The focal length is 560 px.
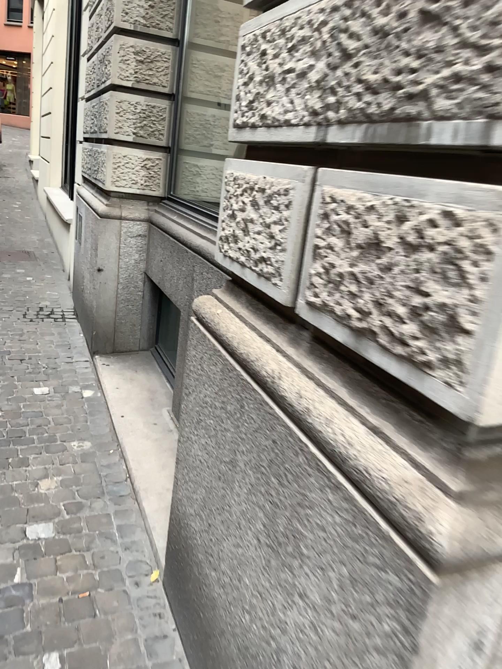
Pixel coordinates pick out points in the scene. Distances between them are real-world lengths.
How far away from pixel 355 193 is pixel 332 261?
123mm

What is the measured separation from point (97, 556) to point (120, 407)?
121cm

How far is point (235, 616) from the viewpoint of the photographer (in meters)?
1.24

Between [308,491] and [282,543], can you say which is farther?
[282,543]

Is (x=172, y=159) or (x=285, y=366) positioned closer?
(x=285, y=366)

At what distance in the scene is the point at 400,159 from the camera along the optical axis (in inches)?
33.3

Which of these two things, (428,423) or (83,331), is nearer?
(428,423)

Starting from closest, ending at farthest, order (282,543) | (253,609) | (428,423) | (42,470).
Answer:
(428,423) < (282,543) < (253,609) < (42,470)

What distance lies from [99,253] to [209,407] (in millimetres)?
2440

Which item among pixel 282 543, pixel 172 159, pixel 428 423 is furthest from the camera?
pixel 172 159

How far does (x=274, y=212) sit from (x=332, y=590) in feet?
2.39

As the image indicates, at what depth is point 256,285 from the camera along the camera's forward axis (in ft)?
4.16

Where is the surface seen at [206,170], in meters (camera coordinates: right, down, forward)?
(-0.29, -1.06, 3.75)

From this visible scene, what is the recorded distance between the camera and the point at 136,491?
7.82 ft

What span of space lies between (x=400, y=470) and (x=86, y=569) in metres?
1.51

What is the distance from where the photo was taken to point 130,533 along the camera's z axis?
6.95 feet

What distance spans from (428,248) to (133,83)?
3181 mm

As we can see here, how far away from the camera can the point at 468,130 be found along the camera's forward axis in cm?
68

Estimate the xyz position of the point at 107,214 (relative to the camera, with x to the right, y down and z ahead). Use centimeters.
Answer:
(-92, -73, 360)

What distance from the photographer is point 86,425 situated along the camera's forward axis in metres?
2.90

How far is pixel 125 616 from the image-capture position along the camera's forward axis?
1723 millimetres

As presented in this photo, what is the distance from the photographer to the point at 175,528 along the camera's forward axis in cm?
176

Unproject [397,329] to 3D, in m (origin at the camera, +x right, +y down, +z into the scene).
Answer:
(0.21, 0.00, 0.79)
